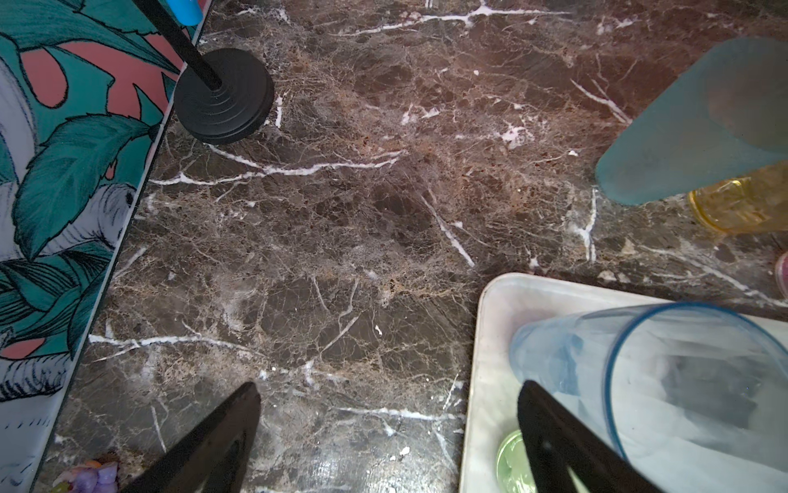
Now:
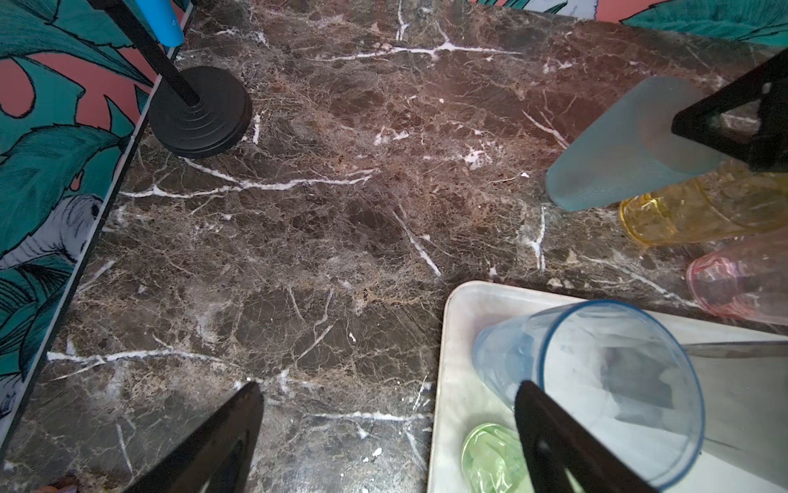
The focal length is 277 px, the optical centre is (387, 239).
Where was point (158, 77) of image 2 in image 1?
[184, 63]
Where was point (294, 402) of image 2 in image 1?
[319, 394]
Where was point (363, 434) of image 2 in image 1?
[390, 431]
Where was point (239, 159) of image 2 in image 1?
[262, 144]
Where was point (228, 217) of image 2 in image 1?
[252, 204]
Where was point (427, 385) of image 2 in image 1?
[459, 384]
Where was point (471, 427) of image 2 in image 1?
[507, 432]
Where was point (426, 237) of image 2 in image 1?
[458, 224]
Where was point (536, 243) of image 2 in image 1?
[585, 231]
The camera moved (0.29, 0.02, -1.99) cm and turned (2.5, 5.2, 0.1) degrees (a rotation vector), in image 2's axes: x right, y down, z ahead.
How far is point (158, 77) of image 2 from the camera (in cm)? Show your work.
Same point in image 1: (184, 63)
Lens distortion: small, but non-square pixels can throw off triangulation
Depth ~ 40.5 cm
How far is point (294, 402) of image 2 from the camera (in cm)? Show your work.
Same point in image 1: (319, 394)
Lens distortion: small, but non-square pixels can throw off triangulation
Depth ~ 25.9 cm
